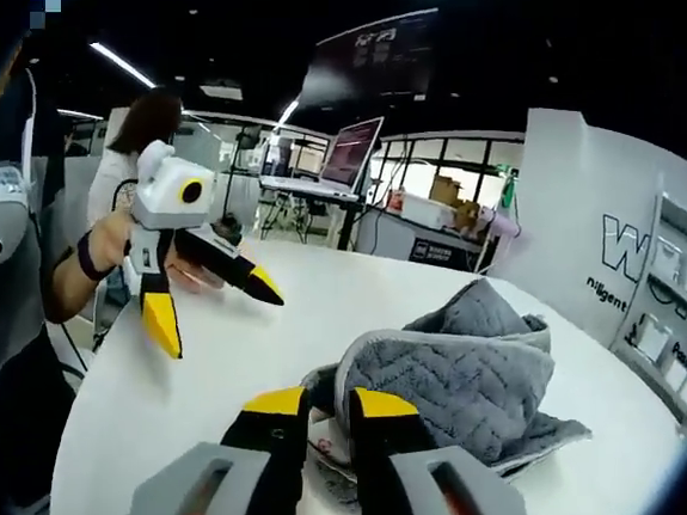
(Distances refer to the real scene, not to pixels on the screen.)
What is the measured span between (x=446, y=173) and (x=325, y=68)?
382.7 cm

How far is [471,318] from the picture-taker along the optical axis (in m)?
0.178

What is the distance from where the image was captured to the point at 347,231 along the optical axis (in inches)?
34.55

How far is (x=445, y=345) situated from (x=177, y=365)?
0.208 m

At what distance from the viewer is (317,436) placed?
4.25 inches

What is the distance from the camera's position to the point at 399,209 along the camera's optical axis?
7.945 ft

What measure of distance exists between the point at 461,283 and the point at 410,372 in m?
0.611

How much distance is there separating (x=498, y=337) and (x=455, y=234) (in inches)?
92.79

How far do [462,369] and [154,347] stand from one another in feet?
0.812

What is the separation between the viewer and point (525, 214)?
209.4 centimetres

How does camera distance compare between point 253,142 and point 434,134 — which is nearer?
point 253,142

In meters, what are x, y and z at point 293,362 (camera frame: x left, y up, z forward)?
(0.046, -0.098, 0.217)

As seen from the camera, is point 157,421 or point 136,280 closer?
point 157,421

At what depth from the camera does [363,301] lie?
0.389 metres

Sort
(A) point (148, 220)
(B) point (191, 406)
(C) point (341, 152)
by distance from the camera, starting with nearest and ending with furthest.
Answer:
(B) point (191, 406)
(A) point (148, 220)
(C) point (341, 152)

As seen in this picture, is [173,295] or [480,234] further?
[480,234]

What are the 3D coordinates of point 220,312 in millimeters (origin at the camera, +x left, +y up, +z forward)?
(138, -61, 254)

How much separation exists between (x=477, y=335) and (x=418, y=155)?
5248 mm

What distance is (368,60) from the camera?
23.80 inches

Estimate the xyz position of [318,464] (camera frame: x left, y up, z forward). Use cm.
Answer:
(1.3, -12.5, 11.5)

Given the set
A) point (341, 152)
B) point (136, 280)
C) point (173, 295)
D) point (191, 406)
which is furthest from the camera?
point (341, 152)

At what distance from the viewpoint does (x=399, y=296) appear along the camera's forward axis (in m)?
0.448

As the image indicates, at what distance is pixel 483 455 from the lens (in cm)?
9.0
